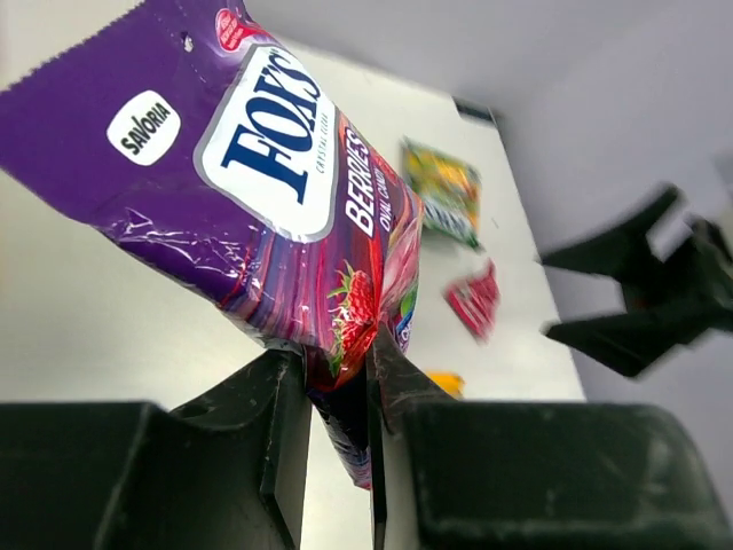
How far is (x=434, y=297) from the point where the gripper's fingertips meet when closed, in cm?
48.5

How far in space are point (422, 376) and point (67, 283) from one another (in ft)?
1.238

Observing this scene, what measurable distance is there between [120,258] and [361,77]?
18.10 inches

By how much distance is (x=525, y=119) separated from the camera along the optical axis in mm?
899

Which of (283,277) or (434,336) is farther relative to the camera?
(434,336)

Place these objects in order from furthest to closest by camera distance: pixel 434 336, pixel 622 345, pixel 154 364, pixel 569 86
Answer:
pixel 569 86 → pixel 434 336 → pixel 154 364 → pixel 622 345

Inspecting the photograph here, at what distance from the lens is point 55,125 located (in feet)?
0.247

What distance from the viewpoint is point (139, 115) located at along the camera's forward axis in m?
0.087

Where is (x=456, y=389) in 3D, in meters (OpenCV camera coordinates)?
(0.124, 0.138, 0.566)

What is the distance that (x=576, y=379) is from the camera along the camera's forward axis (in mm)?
756

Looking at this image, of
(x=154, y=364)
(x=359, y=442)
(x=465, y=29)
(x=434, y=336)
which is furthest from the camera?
(x=465, y=29)

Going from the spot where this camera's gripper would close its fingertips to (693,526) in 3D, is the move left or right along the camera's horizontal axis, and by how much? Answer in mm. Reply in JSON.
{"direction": "right", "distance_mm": 27}

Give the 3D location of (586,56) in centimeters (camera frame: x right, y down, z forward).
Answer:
(41.1, -39.9, 79.7)

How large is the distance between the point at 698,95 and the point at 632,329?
562 mm

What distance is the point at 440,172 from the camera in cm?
65.1

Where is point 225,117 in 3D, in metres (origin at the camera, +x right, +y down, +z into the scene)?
(-0.031, -0.038, 0.105)

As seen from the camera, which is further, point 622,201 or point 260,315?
point 622,201

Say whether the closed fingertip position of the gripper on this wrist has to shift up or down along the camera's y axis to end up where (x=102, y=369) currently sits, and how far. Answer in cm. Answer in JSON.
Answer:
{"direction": "down", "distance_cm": 5.7}

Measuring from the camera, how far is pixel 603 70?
2.547ft

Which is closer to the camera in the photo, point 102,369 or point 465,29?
point 102,369

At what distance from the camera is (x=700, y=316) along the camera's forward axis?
298mm

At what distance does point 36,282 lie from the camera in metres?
0.359

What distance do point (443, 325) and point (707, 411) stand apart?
44.4cm

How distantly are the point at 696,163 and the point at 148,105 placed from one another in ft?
2.705

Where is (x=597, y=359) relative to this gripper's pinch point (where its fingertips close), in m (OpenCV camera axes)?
(0.199, 0.048, 0.212)

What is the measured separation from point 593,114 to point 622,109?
0.047 meters

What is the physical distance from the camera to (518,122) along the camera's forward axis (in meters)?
0.911
